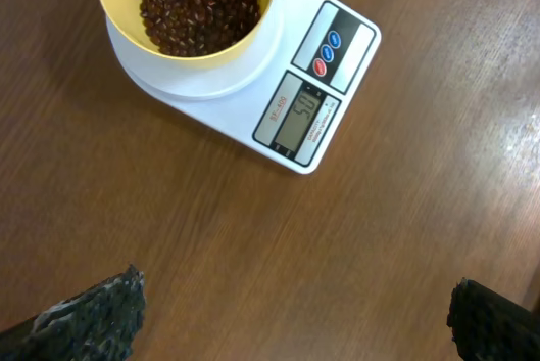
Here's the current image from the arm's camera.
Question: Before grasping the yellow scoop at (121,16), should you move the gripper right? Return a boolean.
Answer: false

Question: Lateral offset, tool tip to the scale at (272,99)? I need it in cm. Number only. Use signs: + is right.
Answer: -3

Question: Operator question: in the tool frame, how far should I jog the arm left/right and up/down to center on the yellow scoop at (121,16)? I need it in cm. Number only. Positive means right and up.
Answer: -13, 7

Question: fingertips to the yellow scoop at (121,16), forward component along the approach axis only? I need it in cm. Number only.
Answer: 19

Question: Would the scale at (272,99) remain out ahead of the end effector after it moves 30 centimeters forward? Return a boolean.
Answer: false

